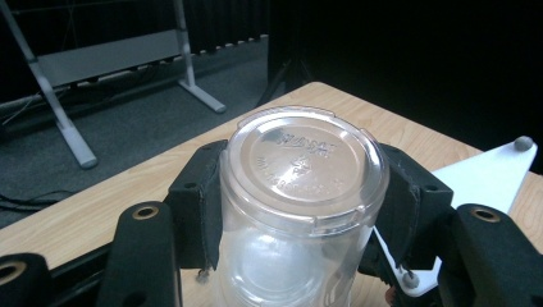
Operator: How far away from the viewer does the inner cup @ (301, 166) sit?
A) 15.5 centimetres
B) 50.1 centimetres
C) 27.9 centimetres
D) 8.6 centimetres
Robot: D)
Operator: What margin of depth does the spot at pixel (124, 17) have over the spot at pixel (461, 77)?
A) 24.7 centimetres
B) 137.7 centimetres
C) 77.6 centimetres
D) 43.7 centimetres
Robot: C)
Operator: So how far away from us is the spot at pixel (72, 94) in this picture?
A) 169.0 centimetres
B) 80.2 centimetres
C) 356.4 centimetres
Robot: A)
Operator: Please report the distance between the lens and the spot at pixel (352, 212).
A) 4.4 centimetres
B) 7.5 centimetres
Robot: B)
Operator: Camera distance of the spot at pixel (197, 91)?
A) 85.7 centimetres
B) 174.7 centimetres
Robot: B)
Operator: In this image, which is closer: the spot at pixel (164, 221) or the spot at pixel (53, 193)?
A) the spot at pixel (164, 221)
B) the spot at pixel (53, 193)
Robot: A)
